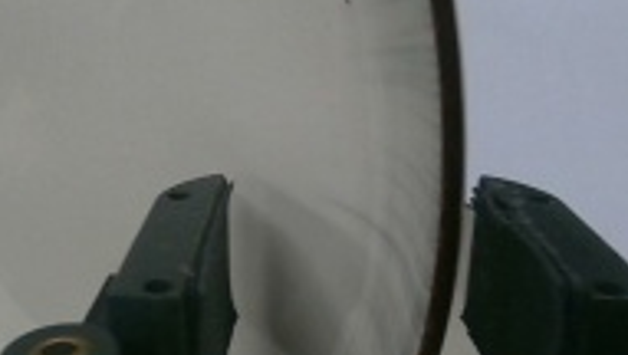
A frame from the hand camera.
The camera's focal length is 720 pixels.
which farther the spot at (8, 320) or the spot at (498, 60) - the spot at (498, 60)
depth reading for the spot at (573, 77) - 27.0 cm
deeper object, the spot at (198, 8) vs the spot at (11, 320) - the spot at (11, 320)
